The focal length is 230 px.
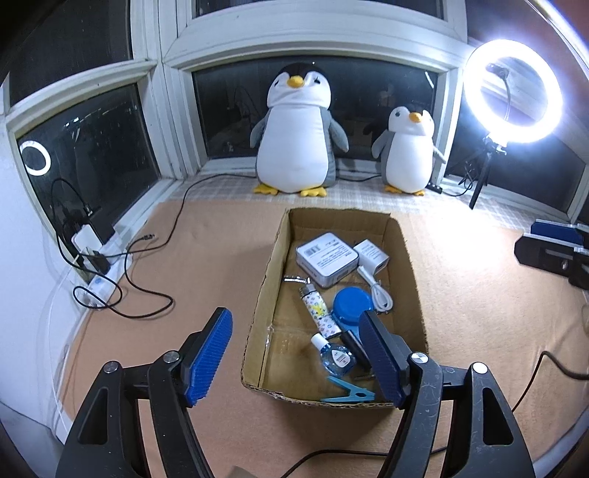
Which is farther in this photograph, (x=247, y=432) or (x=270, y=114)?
(x=270, y=114)

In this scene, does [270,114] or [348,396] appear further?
[270,114]

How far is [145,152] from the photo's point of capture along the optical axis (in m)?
0.475

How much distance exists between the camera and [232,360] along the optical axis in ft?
0.766

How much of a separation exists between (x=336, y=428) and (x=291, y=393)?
0.061 meters

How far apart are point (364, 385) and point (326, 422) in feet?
0.185

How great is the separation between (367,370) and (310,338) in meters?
0.076

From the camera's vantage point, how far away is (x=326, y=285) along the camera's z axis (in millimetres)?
293

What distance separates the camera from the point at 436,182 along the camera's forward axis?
51.6 centimetres

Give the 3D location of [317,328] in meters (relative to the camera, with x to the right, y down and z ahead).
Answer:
(0.026, 0.094, 0.258)

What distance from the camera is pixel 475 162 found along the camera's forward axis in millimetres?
427

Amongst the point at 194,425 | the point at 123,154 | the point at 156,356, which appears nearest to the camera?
the point at 194,425

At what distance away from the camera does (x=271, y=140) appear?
0.434 meters

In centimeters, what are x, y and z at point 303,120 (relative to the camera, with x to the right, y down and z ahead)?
(1.5, -26.0, 40.0)

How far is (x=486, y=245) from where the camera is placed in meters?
0.352

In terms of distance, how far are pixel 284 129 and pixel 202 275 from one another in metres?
0.321

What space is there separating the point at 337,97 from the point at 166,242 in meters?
0.512

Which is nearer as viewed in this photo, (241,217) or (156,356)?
(156,356)

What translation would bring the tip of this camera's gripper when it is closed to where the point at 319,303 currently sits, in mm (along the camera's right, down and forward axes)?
(29, 32, 140)

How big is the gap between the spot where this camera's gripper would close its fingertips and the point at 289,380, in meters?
0.133

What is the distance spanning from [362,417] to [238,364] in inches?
5.88

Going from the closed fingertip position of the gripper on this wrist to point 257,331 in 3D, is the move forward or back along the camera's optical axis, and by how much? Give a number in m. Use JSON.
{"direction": "forward", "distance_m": 0.078}

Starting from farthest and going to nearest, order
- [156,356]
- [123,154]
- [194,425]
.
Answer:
[123,154] > [156,356] > [194,425]

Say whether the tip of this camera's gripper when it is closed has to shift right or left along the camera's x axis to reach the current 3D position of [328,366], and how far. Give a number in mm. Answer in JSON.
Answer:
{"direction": "right", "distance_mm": 35}

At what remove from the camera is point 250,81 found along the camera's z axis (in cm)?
45.1

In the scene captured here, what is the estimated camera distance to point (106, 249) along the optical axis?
12.12 inches

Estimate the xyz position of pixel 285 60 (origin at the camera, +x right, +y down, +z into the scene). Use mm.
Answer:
(-26, -459, 404)
